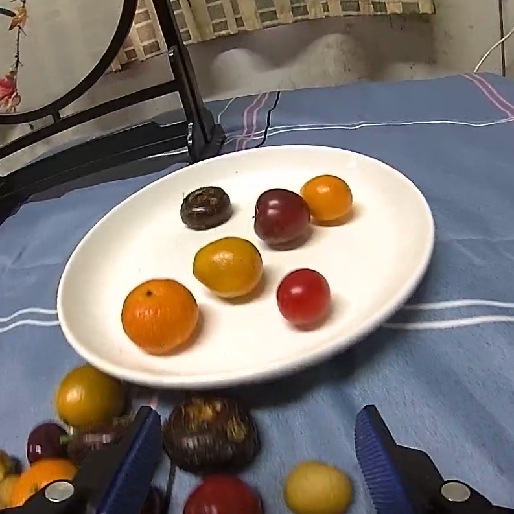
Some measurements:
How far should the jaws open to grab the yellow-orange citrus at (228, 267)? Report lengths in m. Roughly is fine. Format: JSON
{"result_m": 0.04}
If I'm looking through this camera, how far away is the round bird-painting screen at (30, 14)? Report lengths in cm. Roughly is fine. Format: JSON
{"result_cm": 30}
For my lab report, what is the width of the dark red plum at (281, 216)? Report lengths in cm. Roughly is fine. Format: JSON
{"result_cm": 4}
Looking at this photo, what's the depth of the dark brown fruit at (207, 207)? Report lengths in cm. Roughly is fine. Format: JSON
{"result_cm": 31}
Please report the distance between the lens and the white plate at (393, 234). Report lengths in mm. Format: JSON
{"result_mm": 251}
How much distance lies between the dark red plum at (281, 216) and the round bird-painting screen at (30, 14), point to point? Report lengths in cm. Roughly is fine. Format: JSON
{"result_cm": 40}
